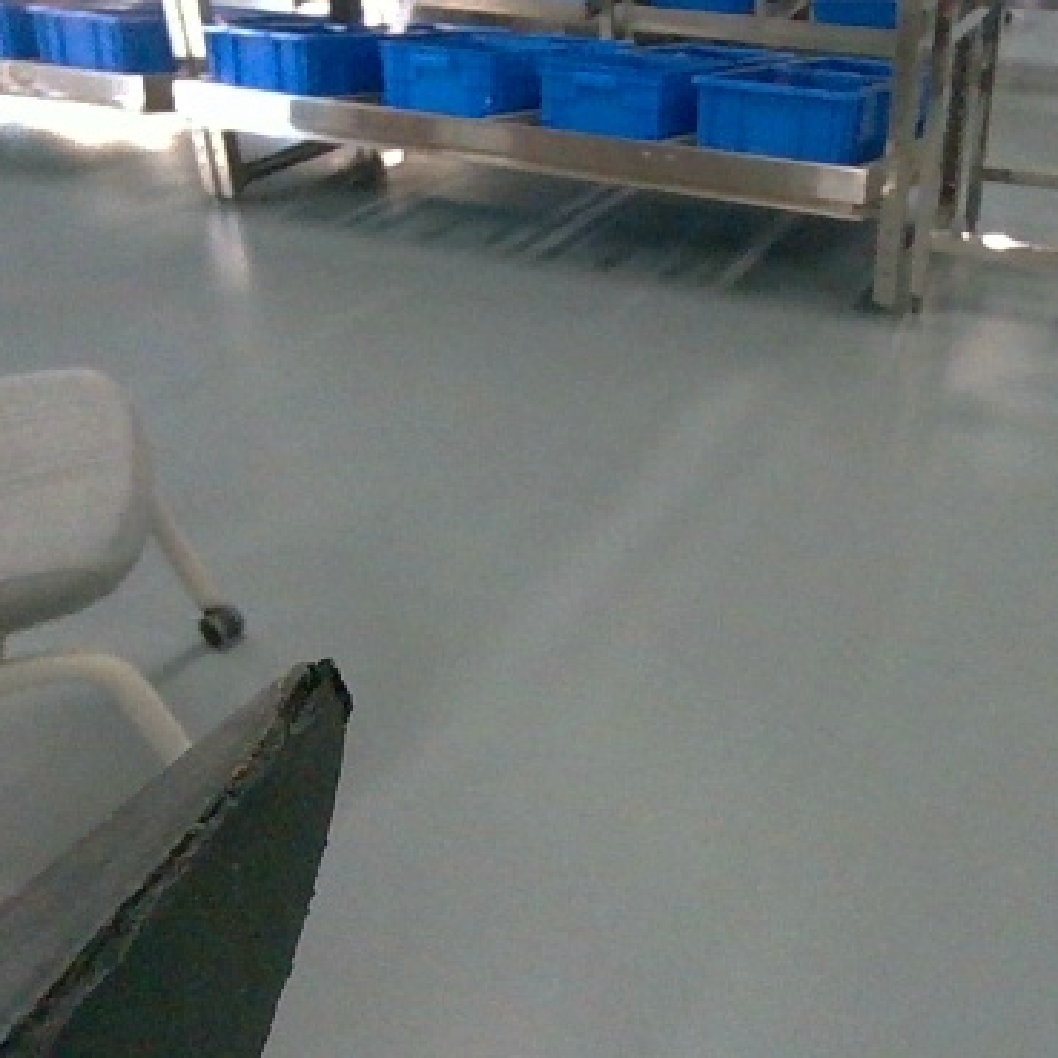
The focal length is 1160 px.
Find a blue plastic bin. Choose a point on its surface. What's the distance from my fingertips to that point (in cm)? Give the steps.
Where the fingertips would meet: at (802, 714), depth: about 10.1 cm
Blue plastic bin: at (815, 113), depth: about 236.3 cm
Forward = object depth - fingertip depth = 236.3 - 10.1 = 226.2 cm
Right of the fingertips: about 22.8 cm
Down from the fingertips: about -72.1 cm
Distance = sqrt(forward^2 + right^2 + down^2) = sqrt(226.2^2 + 22.8^2 + (-72.1)^2) = 238.5 cm
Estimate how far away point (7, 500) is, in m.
1.152
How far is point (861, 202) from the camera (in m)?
2.397
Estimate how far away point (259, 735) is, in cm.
8.6
